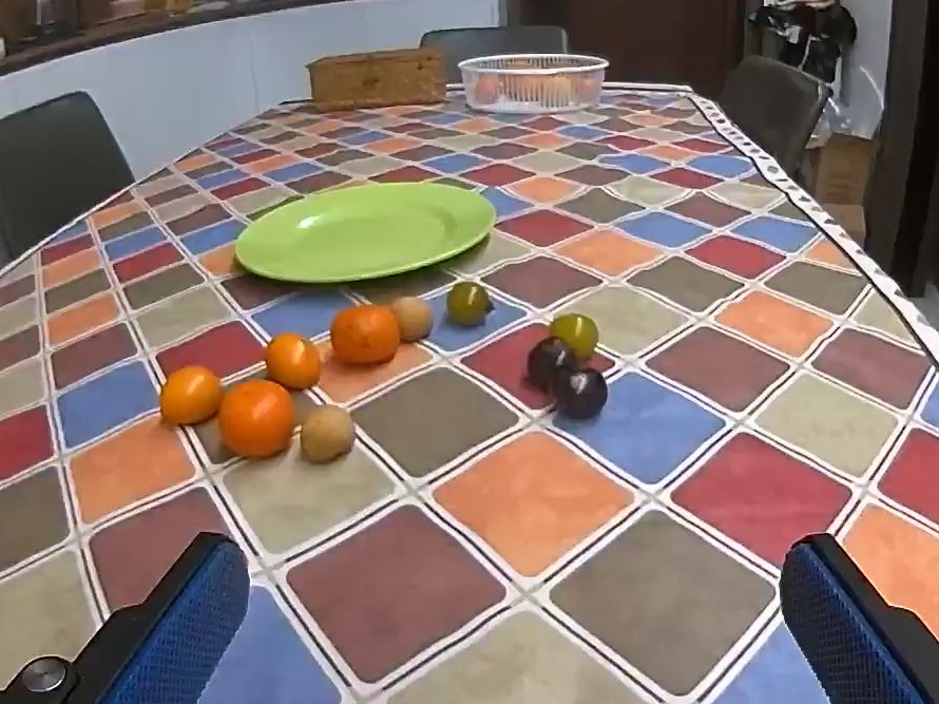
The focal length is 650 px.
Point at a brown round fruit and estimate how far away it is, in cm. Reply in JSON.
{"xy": [327, 432], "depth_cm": 29.6}
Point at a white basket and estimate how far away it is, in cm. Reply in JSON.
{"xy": [533, 80], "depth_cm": 99.4}
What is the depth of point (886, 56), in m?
1.68
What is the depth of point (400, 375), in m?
0.37
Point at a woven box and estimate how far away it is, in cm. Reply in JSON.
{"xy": [377, 78], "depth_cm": 111.4}
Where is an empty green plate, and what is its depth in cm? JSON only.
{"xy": [366, 231], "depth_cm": 55.8}
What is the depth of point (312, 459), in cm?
29.8
